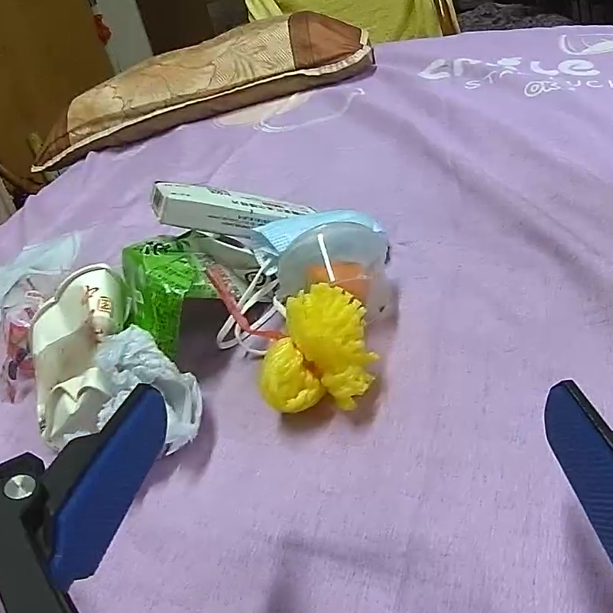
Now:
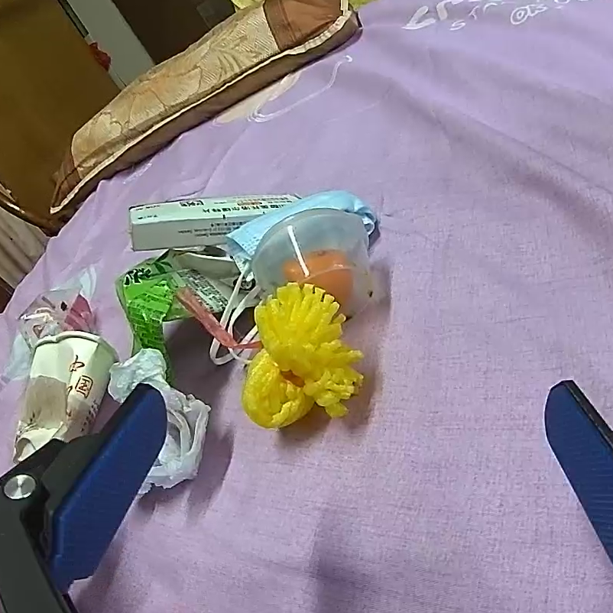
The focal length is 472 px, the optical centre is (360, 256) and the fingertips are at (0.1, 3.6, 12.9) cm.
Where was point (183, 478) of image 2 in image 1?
[174, 451]
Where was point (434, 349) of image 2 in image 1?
[440, 363]
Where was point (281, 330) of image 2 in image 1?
[315, 322]
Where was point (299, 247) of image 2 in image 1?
[327, 253]
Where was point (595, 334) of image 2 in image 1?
[581, 369]
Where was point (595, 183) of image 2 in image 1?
[590, 248]
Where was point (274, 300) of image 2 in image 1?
[307, 295]
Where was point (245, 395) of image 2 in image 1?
[265, 377]
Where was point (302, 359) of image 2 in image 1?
[330, 351]
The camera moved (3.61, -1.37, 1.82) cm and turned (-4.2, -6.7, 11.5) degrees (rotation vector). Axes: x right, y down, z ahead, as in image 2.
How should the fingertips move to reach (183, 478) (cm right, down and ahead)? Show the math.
Same point in image 1: (174, 451)
Lens distortion: too large to triangulate
Depth ≈ 17.4 cm
Right of the camera ≈ -7.5 cm
Down from the camera ≈ 9.4 cm
From the fingertips = (right, down, depth) − fingertips = (-7.5, 9.4, 17.4) − (0.1, 3.6, 12.9) = (-7.6, 5.8, 4.5) cm
Would the fingertips close on that exact spot? no
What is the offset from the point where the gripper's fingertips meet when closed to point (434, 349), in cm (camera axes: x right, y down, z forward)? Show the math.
Same point in image 1: (440, 363)
Lens distortion: small
With the camera's turn undone = (440, 363) rotated by (4.2, 6.7, -11.5) degrees = (513, 306)
Disparity in x = 513 − 434 = 79 px
Pixels from centre = 513 − 360 = 153 px
Depth = (focal length × move right − pixels from centre × move ahead) ÷ disparity = (472 × 3.61 − 153 × 1.82) ÷ 79 = (1703.92 − 278.46) ÷ 79 = 1425.46 ÷ 79 = 18.0 cm
Right of the camera = (x − centre x) × depth ÷ focal length = (434 − 360) × 18.0 ÷ 472 = 2.8 cm
Down from the camera = (y − centre y) × depth ÷ focal length = (349 − 256) × 18.0 ÷ 472 = 3.5 cm
From the fingertips = (right, down, depth) − fingertips = (2.8, 3.5, 18.0) − (0.1, 3.6, 12.9) = (2.7, -0.1, 5.1) cm
Would the fingertips close on that exact spot? no
